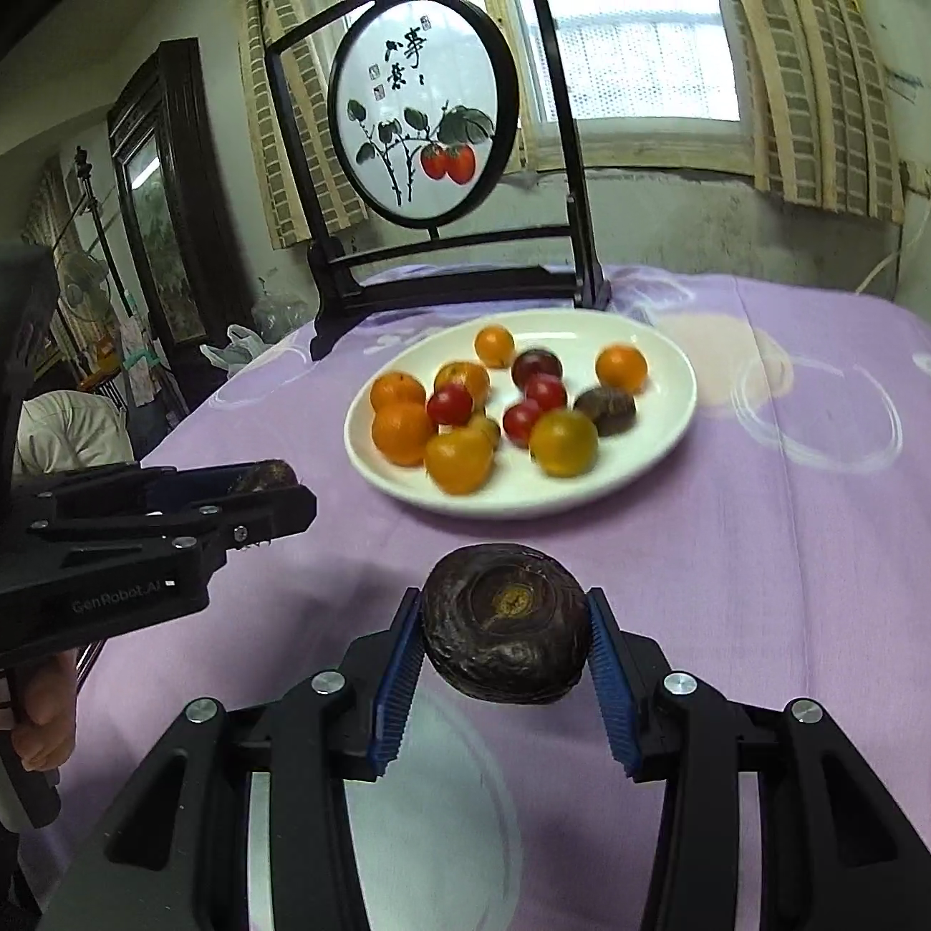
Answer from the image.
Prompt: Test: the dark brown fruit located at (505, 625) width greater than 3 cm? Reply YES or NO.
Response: YES

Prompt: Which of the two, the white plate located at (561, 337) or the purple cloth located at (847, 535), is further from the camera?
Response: The white plate

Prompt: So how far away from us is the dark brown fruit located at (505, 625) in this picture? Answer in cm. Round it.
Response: 10 cm

